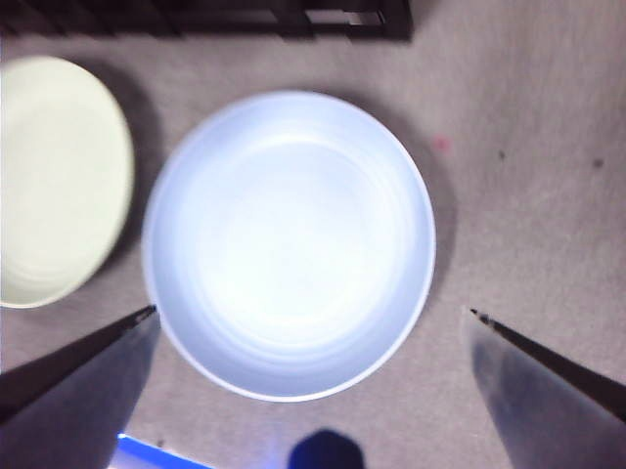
To reach the rack near 244,19, which vertical direction in the picture must the blue plate near 289,245 travel?
Answer:
up
Which lateral direction increases the gripper's distance from the rack near 244,19?
Answer:
right
Which way must the green plate near 53,181 move to reach the rack near 244,19, left or right?
Answer:
right
